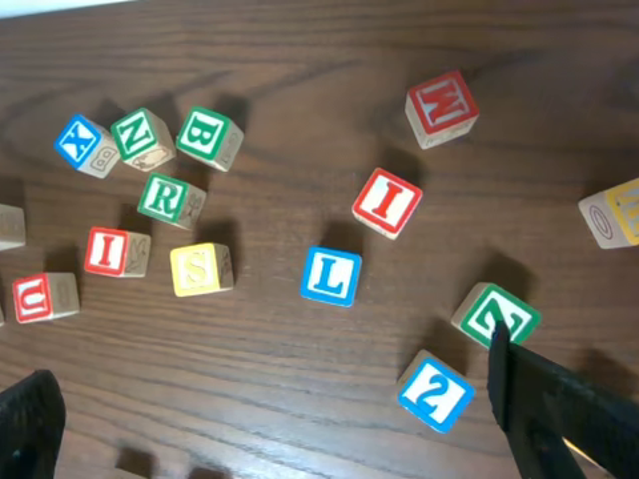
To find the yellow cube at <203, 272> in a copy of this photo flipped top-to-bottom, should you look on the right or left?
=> Left.
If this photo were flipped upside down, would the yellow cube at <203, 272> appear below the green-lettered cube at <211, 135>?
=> No.
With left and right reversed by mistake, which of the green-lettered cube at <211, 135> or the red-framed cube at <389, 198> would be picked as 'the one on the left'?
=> The red-framed cube.
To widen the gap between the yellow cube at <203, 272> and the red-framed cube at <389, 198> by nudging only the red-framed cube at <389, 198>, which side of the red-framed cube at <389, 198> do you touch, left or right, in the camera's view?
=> Left.
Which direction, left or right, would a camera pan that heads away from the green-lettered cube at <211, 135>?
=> Right.
